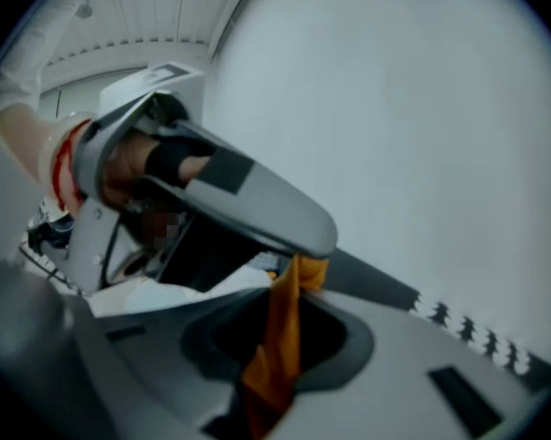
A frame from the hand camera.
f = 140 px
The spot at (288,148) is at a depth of 0.488 metres.
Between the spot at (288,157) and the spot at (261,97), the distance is 0.419 metres.
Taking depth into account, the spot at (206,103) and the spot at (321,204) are 2.323 metres apart.
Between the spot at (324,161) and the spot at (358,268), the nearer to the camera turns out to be the spot at (358,268).
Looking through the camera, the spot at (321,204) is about 0.403 metres away.
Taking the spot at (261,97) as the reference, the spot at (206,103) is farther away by 1.016 metres.
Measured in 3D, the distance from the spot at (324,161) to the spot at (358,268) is 0.288 metres.
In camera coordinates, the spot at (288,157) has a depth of 0.495 metres.
